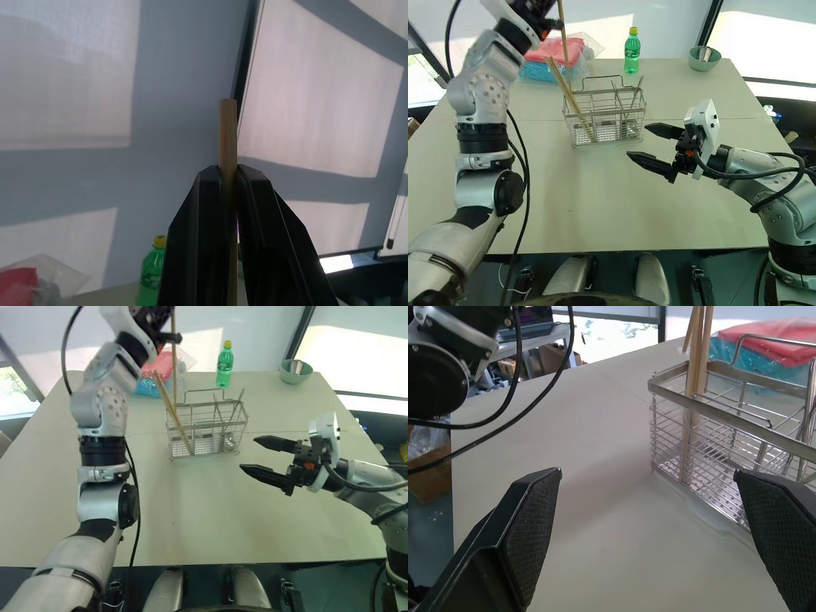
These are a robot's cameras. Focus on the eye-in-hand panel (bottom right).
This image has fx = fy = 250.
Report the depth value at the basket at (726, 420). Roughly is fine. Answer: Maybe 0.21 m.
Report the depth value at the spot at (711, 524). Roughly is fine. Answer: Maybe 0.29 m.
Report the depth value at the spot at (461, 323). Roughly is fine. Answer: Maybe 0.22 m.
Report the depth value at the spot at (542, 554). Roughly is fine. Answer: Maybe 0.08 m.
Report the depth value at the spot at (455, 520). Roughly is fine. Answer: Maybe 0.34 m.
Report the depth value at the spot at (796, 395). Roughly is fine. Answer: Maybe 0.22 m.
